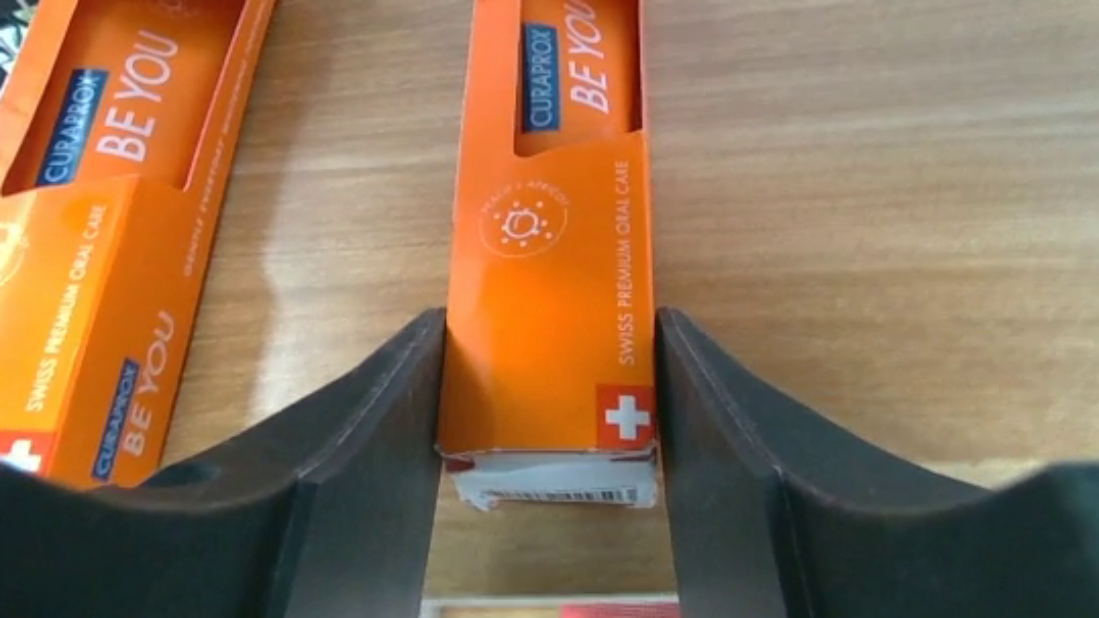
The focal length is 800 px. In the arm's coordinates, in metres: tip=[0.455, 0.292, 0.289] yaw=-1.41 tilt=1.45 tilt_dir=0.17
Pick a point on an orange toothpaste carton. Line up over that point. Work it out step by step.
Orange toothpaste carton: pixel (547, 394)
Where the gripper would land: (552, 328)
Error right in the image ≈ 0.001 m
Error up in the image ≈ -0.018 m
Image right, in the arm's axes = (cos(yaw), sin(yaw)) = (cos(-1.41), sin(-1.41)) = (0.160, -0.987)
Image up, in the arm's axes = (-sin(yaw), cos(yaw)) = (0.987, 0.160)
Move = error right × image right + error up × image up = 0.001 × (0.160, -0.987) + (-0.018) × (0.987, 0.160) = (-0.018, -0.004) m
Goal = tip + move = (0.455, 0.292) + (-0.018, -0.004) = (0.437, 0.288) m
Distance to move = √((-0.018)² + (-0.004)²) = 0.018 m
Already lined up (within 0.02 m)? 0.018 < 0.02, so yes
